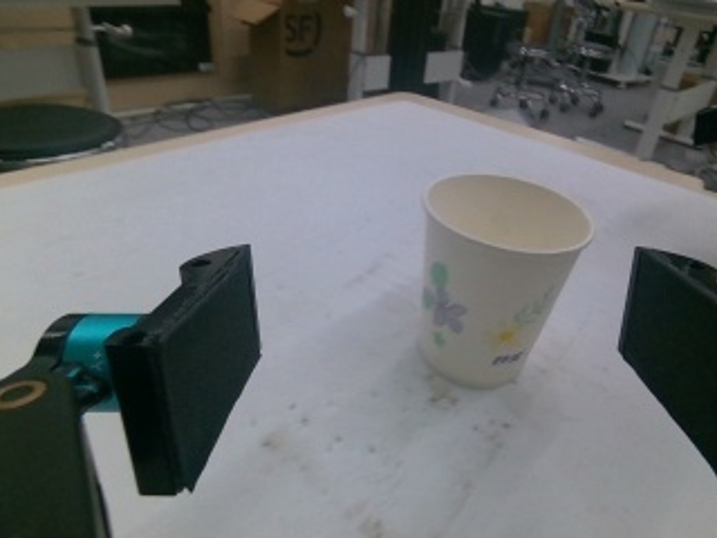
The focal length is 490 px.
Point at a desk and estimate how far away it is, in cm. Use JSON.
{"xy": [314, 202], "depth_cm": 36.8}
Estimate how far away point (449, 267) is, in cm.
19.6
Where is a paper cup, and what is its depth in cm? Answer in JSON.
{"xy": [505, 279], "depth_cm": 18.7}
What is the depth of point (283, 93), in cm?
251.1
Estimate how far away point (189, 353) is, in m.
0.074
